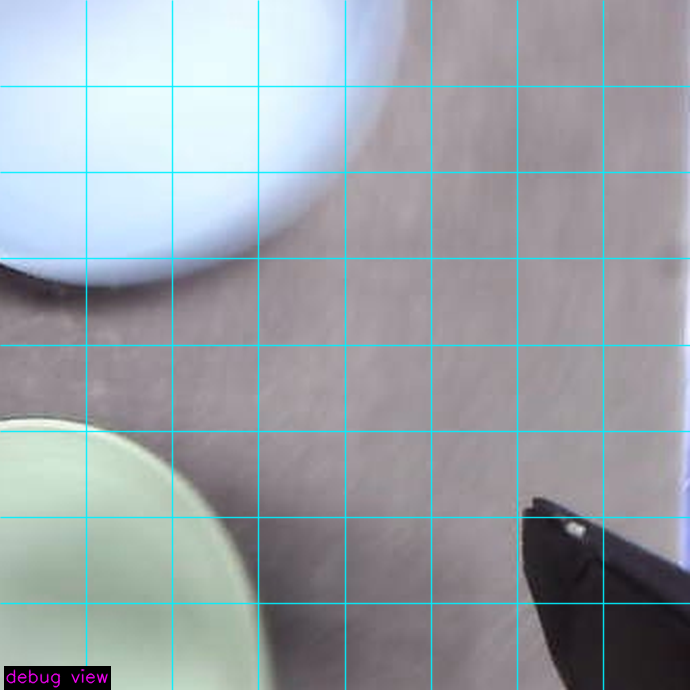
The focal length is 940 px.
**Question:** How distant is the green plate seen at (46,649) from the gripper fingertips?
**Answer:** My estimate: 0.248 m.

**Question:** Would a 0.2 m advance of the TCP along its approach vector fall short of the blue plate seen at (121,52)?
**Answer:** yes

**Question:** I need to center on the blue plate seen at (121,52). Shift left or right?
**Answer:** Left!

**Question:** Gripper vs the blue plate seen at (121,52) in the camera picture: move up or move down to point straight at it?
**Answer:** It's up.

